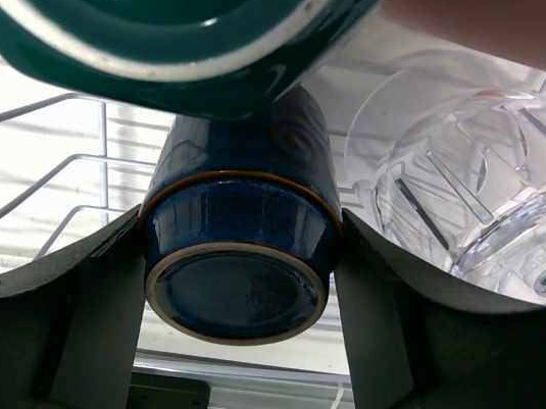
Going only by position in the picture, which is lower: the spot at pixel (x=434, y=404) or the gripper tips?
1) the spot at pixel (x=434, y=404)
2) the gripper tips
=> 1)
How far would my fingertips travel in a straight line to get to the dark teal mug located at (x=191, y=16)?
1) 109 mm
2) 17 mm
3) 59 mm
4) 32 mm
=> 1)
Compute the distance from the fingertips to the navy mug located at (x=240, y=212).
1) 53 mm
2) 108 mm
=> 1)
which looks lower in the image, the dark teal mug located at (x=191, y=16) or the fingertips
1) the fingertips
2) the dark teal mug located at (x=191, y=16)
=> 1)
